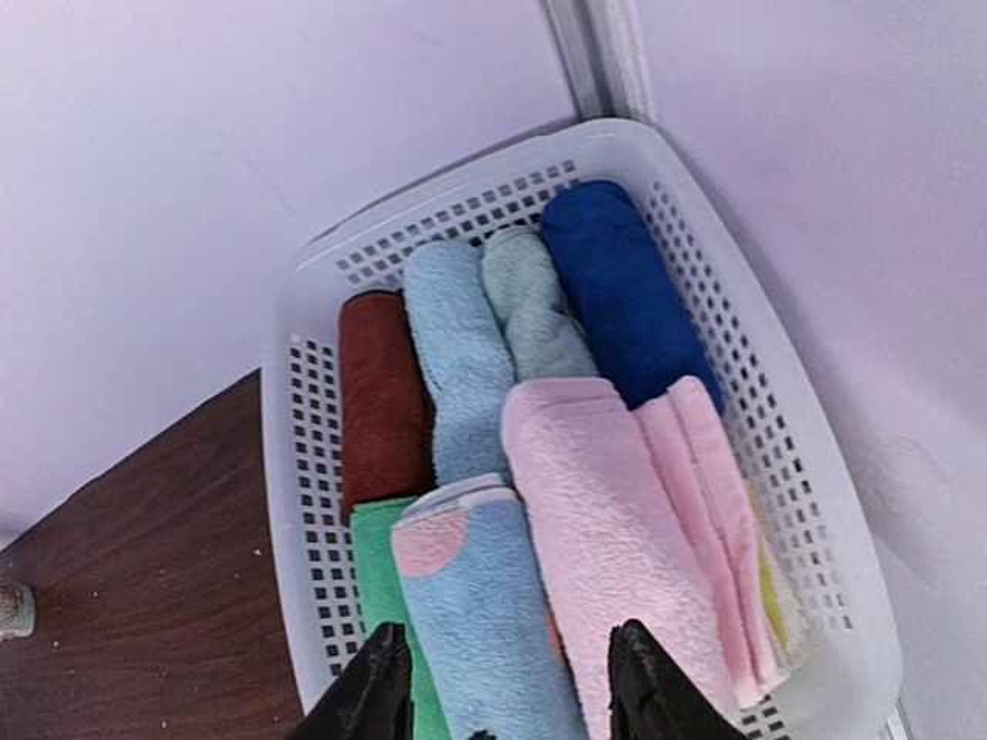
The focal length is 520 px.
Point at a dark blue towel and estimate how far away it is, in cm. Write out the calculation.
Position in the image: (642, 339)
Edges: (584, 326), (674, 286)
Apparent size = sqrt((674 - 584)**2 + (326 - 286)**2) = 98 px
Real size ~ 5.4 cm
Distance from the camera = focal length * real size / apparent size = 520 * 5.4 / 98 = 28.7 cm
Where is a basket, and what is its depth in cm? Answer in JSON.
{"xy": [838, 697], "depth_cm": 15.4}
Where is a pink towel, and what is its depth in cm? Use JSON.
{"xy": [611, 546], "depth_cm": 17.9}
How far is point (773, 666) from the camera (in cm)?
16.8
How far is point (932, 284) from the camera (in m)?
0.119
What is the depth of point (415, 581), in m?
0.213
